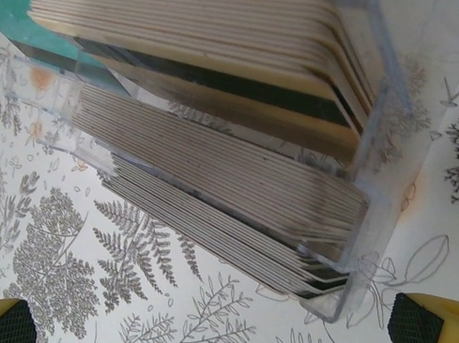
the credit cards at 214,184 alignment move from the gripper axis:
0.001 m to the right and 0.033 m up.
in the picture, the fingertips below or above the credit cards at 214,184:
Below.
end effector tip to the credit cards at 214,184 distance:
0.034 m.
